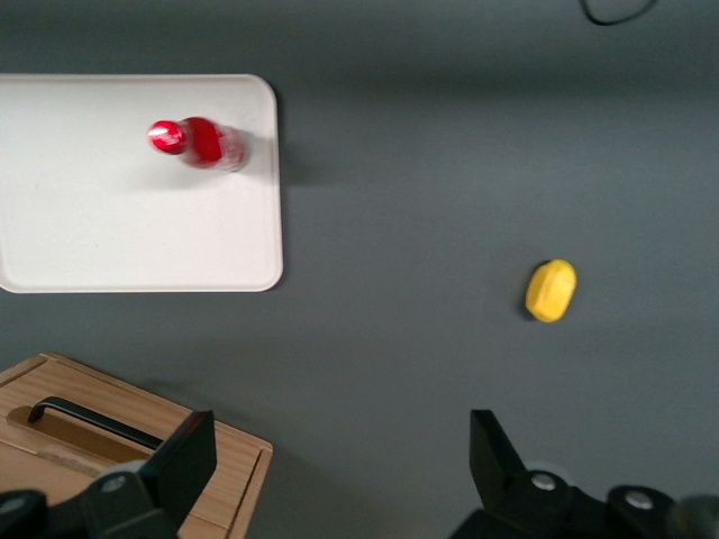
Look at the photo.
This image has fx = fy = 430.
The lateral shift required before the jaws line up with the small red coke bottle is 14 centimeters left.
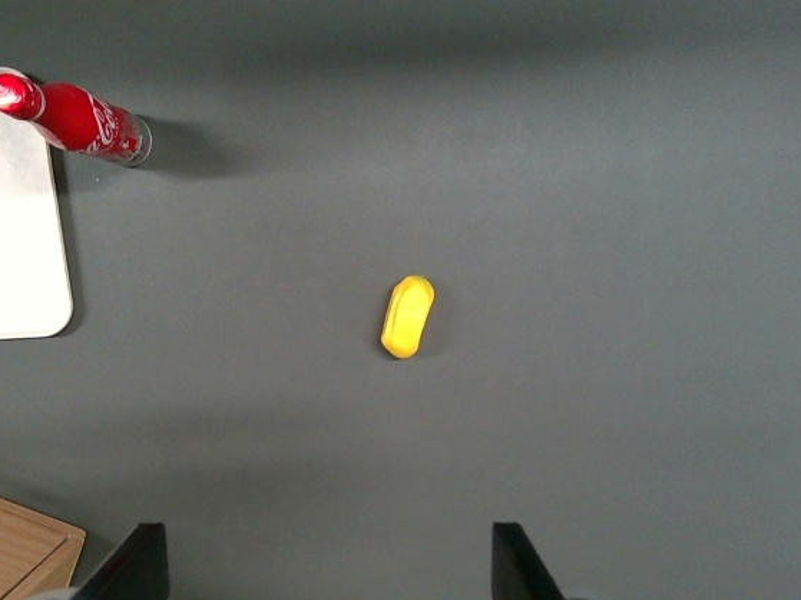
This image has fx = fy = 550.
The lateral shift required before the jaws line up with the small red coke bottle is 21 centimeters left.
